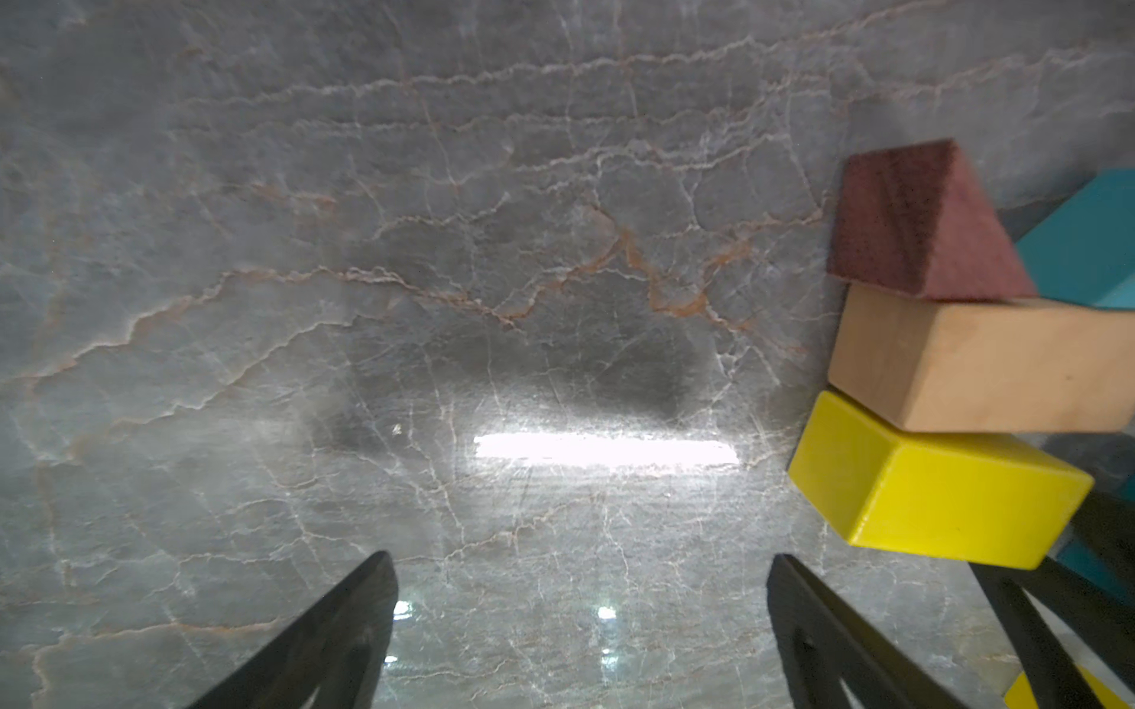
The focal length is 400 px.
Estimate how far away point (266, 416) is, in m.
0.110
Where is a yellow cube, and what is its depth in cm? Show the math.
Position in the image: (955, 496)
Endpoints: (921, 554), (951, 434)
Apparent size = √((951 - 921)² + (554 - 434)²) = 124 px
True size ≈ 3.2 cm
Distance = focal length × true size / apparent size = 400 × 3.2 / 124 = 10.3 cm
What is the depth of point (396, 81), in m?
0.088
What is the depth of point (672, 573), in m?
0.138
